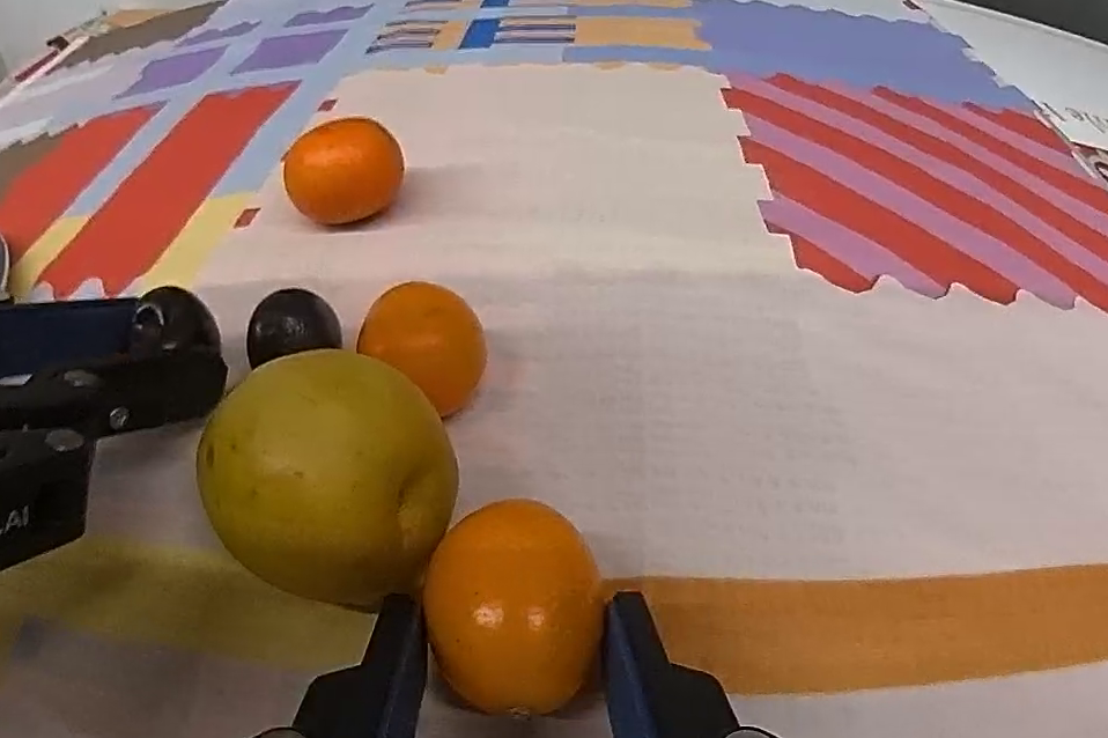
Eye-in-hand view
**Question:** How far from the camera would you say the large yellow-green fruit @ (325, 463) is (inches)? A rough figure will do.
**Answer:** 4 inches

**Question:** Quick check: the orange @ (511, 583) wider than 2 inches?
**Answer:** No

**Question:** Estimate the distance from the camera to the orange @ (511, 583). Use inches. A rough figure will do.
**Answer:** 4 inches

